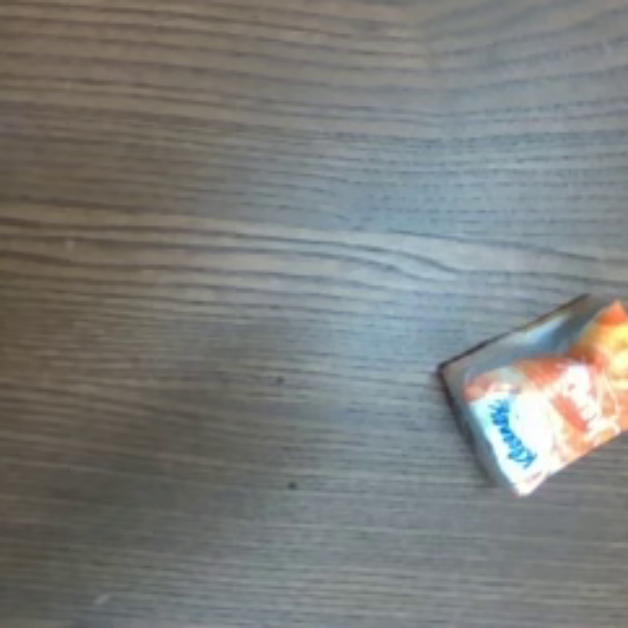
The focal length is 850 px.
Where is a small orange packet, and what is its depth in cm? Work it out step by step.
Pixel: (554, 387)
Endpoints: (524, 327), (587, 453)
Size in the image = √((587 − 524)² + (453 − 327)²) = 141 px
Actual size ≈ 5.5 cm
Depth = focal length × actual size ÷ size in the image = 850 × 5.5 ÷ 141 = 33.2 cm
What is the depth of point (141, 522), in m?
0.333
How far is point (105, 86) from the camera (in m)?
0.337
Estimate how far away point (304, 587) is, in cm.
33.8
